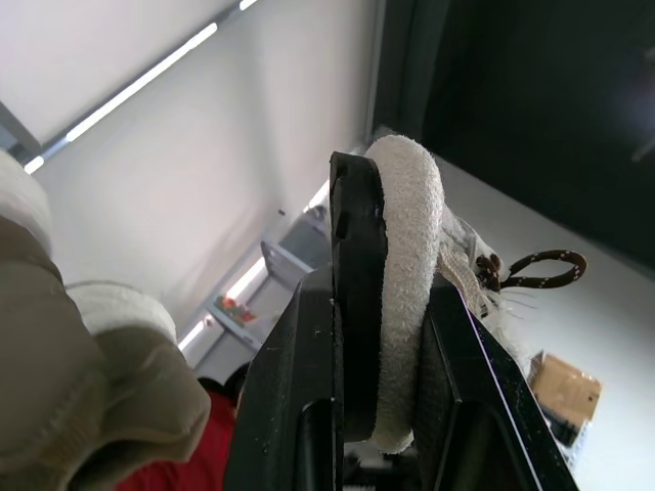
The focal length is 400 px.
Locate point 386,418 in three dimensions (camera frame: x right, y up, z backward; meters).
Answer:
(0.011, -0.033, -0.074)

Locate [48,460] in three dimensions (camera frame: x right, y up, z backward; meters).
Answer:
(-0.070, -0.055, -0.100)

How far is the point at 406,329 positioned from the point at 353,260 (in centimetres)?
1.6

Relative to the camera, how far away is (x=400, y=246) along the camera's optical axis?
74mm

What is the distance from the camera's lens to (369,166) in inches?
3.43

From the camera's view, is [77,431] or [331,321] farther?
[77,431]

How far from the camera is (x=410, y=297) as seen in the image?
0.072m

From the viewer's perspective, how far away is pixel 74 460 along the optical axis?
111 mm

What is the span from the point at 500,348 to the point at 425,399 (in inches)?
0.61

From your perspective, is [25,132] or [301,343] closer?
[301,343]

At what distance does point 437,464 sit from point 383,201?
1.86 inches

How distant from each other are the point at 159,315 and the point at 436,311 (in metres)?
0.207

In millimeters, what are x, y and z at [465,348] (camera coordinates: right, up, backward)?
(22, -17, -64)

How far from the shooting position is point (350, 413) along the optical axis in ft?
0.242

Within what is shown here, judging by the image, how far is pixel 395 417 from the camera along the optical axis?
0.074 m

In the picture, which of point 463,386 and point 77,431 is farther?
point 77,431

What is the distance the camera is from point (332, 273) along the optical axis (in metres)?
0.083

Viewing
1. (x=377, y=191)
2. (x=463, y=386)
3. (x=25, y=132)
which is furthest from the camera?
(x=25, y=132)

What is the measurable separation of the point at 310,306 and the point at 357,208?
0.021 meters

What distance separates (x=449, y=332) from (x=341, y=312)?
0.019m

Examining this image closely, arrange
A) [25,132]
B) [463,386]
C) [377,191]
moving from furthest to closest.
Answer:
[25,132], [377,191], [463,386]

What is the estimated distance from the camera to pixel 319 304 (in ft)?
0.239

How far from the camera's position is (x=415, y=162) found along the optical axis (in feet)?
0.269
